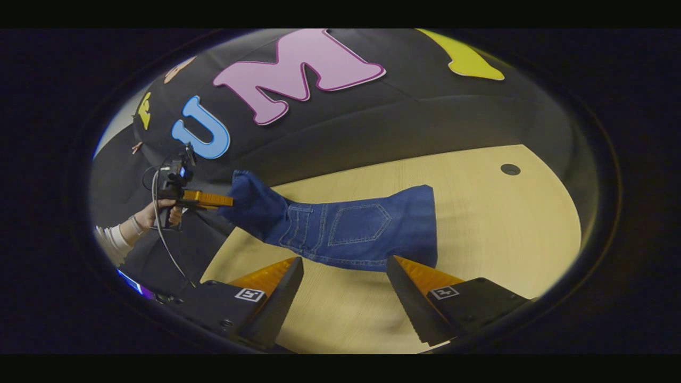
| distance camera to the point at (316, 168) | 555 millimetres |
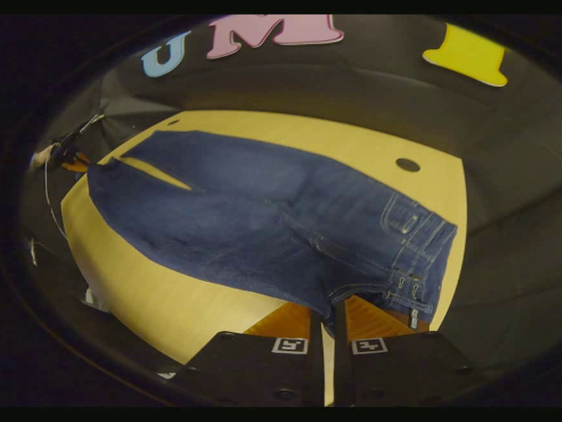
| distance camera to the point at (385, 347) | 52 millimetres |
